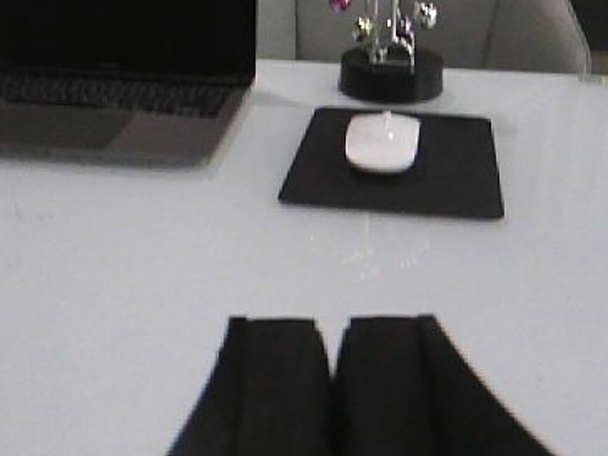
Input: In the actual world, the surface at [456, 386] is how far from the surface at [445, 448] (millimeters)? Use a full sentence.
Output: Measured in 3D, the distance from the surface at [456, 386] to the surface at [445, 448] is 11 millimetres.
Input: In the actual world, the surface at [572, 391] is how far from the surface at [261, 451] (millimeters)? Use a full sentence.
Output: Measured in 3D, the distance from the surface at [572, 391] to the surface at [261, 451] is 367 millimetres.
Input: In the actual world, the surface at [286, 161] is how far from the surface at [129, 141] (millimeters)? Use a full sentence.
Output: Measured in 3D, the distance from the surface at [286, 161] to the surface at [129, 141] is 130 millimetres.
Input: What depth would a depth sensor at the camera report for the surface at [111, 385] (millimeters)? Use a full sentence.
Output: The distance from the camera to the surface at [111, 385] is 421 millimetres.
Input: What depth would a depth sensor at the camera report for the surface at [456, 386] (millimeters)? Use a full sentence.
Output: The camera is separated from the surface at [456, 386] by 98 millimetres.
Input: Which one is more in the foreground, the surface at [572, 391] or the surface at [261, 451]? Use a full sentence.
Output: Looking at the surface at [572, 391] and the surface at [261, 451], what sits nearer the lens is the surface at [261, 451].
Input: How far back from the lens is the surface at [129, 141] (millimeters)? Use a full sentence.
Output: Relative to the camera, the surface at [129, 141] sits at a depth of 674 millimetres.
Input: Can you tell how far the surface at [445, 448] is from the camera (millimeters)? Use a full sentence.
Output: Relative to the camera, the surface at [445, 448] sits at a depth of 89 millimetres.
